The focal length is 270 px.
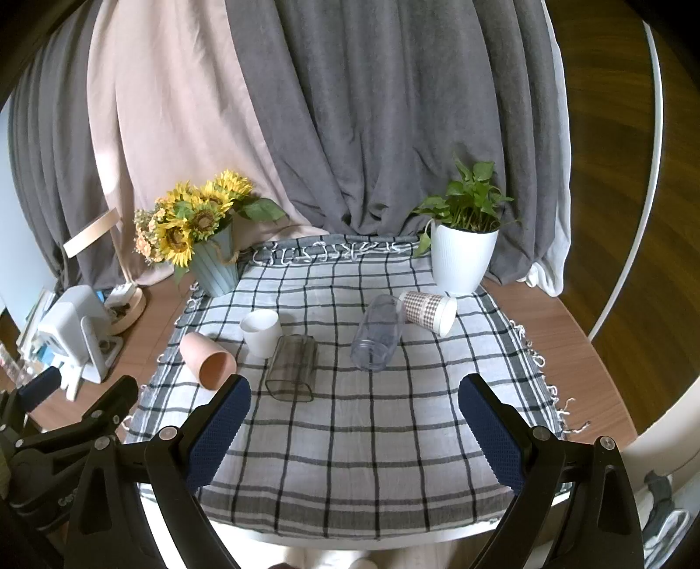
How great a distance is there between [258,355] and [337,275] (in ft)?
0.893

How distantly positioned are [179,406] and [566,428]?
635 mm

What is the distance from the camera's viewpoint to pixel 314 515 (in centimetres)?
24.7

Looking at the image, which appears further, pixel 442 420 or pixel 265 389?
pixel 265 389

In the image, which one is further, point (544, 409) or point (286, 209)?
point (286, 209)

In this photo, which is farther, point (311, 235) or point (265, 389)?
point (311, 235)

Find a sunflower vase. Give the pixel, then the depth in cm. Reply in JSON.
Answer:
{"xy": [217, 267], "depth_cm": 54.5}

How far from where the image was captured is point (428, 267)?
63.3 centimetres

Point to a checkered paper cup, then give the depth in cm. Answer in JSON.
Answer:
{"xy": [429, 312], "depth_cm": 43.9}

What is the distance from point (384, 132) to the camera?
18.01 inches

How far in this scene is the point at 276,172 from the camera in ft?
2.031

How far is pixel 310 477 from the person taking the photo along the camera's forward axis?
28.9 cm

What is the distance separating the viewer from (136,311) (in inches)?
21.55

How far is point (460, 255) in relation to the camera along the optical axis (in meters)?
0.480

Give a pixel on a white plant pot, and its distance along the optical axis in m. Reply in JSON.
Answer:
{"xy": [460, 258], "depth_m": 0.487}

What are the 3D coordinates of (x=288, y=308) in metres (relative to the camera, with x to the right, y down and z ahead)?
(-0.135, 0.016, 0.546)

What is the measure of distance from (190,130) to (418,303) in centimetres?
64.4

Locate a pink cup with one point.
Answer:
(208,360)

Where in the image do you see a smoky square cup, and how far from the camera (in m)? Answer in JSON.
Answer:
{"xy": [292, 367], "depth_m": 0.396}

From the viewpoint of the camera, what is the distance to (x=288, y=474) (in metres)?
0.292

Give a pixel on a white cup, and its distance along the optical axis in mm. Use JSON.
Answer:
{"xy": [261, 333], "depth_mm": 405}

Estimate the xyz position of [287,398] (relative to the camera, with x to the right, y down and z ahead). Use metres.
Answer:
(-0.101, 0.149, 0.386)

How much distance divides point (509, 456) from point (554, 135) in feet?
1.908
